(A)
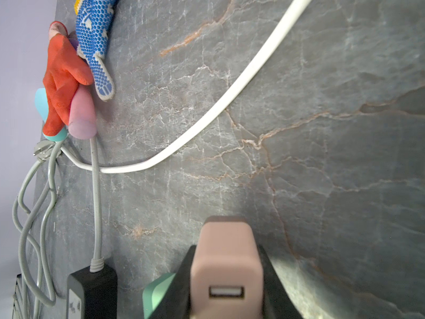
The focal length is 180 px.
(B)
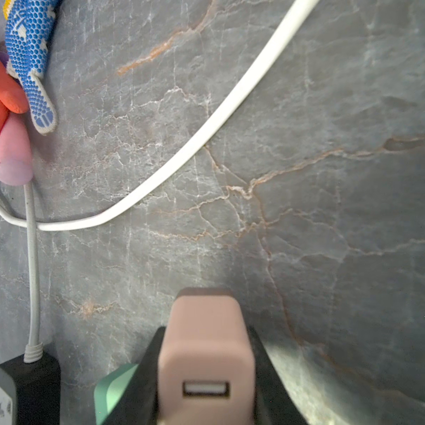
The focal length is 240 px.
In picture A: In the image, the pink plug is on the left.
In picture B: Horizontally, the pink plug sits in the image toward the left.
